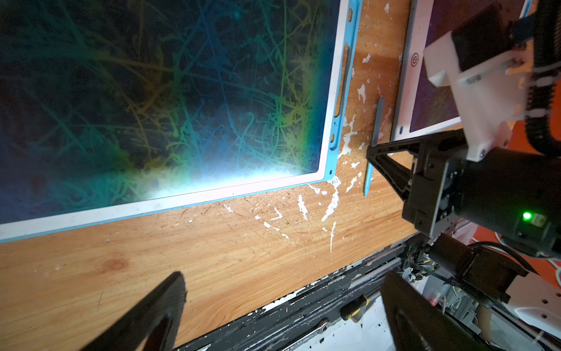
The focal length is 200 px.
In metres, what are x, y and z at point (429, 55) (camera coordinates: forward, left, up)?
(0.174, -0.130, 0.096)

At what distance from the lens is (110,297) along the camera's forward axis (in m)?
0.15

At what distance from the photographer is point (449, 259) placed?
15.44 inches

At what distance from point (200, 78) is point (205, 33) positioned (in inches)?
1.00

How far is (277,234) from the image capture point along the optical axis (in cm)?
21.7

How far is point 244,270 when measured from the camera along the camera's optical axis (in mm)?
213

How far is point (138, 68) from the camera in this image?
11.5 cm

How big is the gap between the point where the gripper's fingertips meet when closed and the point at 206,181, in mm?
96

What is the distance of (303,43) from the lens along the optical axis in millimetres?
156

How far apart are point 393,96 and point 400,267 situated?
34.8 centimetres

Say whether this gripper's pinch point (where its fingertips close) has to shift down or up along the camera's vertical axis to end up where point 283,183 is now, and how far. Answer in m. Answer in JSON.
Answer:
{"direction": "up", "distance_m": 0.039}

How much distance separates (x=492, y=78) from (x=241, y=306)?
1.004 feet

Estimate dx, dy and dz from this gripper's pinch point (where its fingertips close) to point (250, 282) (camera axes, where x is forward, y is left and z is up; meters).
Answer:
(0.128, 0.035, -0.068)

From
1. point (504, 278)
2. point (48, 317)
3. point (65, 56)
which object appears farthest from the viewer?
point (504, 278)

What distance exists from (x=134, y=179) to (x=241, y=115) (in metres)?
0.08

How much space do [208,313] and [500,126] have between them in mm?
305

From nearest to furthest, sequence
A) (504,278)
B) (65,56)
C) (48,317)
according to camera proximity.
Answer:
(65,56) < (48,317) < (504,278)

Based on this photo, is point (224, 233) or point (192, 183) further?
point (224, 233)

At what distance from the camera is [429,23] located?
21.5 centimetres

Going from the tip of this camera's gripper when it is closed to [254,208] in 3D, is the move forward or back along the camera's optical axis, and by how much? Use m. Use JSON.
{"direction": "forward", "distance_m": 0.097}

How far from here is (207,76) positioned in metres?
0.13

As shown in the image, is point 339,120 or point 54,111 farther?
point 339,120

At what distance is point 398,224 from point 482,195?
0.21 m

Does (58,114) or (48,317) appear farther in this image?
(48,317)

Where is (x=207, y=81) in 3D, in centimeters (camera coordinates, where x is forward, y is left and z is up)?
(13.4, 5.1, 5.7)

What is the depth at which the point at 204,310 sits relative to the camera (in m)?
0.20

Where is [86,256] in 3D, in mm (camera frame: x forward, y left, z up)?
(138, 138, -56)
